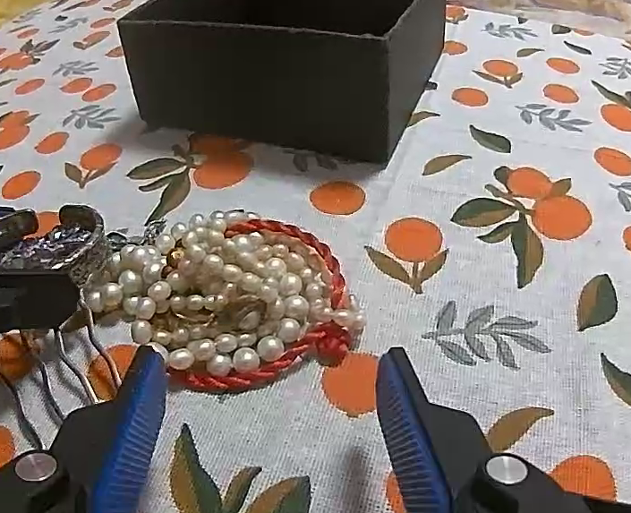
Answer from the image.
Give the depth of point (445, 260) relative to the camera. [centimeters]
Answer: Around 19 cm.
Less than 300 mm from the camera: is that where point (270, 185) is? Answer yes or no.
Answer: Yes
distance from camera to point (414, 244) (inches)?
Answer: Close to 8 in.
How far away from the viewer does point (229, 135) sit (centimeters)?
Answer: Roughly 25 cm from the viewpoint.
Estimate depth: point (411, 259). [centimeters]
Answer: 19 cm or so.
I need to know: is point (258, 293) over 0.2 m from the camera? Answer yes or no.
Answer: No
